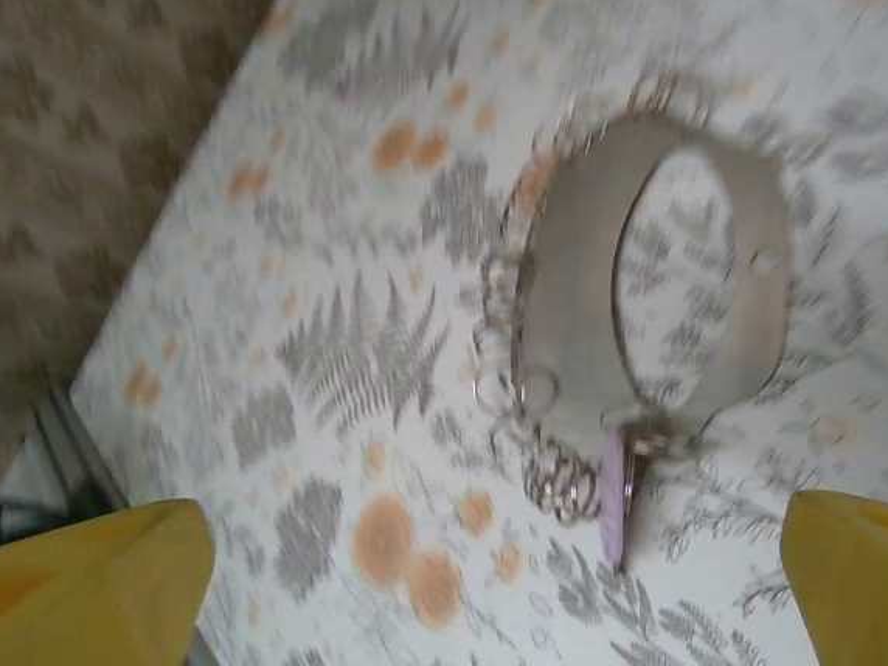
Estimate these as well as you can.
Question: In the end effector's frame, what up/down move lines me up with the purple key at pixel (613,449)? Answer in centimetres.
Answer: down: 7.3 centimetres

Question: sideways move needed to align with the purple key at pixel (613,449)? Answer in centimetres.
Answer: right: 4.5 centimetres

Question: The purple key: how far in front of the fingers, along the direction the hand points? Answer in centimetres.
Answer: 10.5 centimetres

